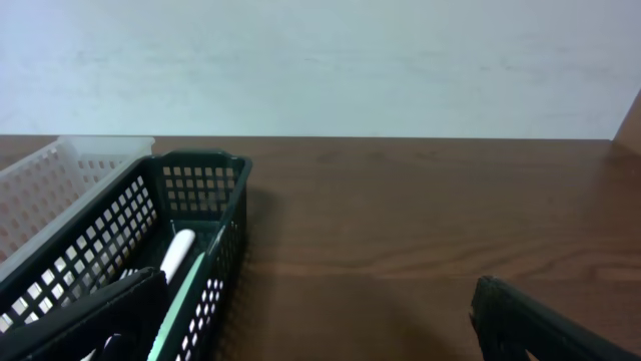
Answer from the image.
[request] Is the black basket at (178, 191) beyond where the jaws end up after a 10 centimetres advance along their pointing direction? (Y/N)
[reply] Y
[request] Does reaching the black basket mean moving the hand left or right?
[reply] Left
